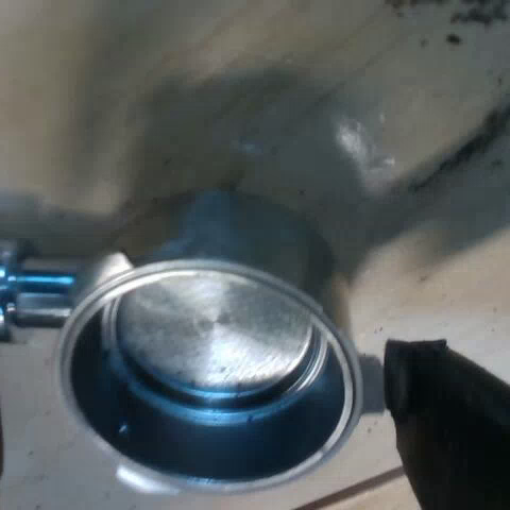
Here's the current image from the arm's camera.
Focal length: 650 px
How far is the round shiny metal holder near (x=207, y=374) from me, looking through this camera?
~143 mm
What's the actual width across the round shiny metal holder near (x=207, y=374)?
~57 mm
